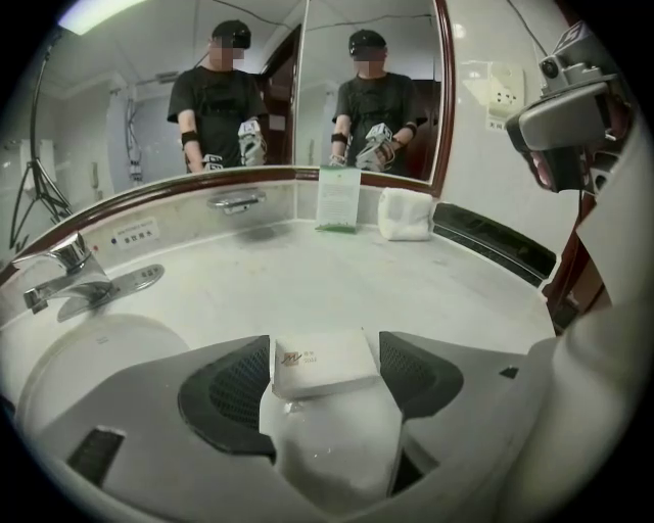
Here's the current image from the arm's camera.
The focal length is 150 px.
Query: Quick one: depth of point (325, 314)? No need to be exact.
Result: 16 cm
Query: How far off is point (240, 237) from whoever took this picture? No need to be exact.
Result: 30 cm
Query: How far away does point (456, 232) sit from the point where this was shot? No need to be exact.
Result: 32 cm
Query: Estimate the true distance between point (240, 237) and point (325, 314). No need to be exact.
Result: 25 cm
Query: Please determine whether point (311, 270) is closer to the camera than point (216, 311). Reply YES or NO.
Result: NO
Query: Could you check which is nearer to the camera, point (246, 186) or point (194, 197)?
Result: point (194, 197)
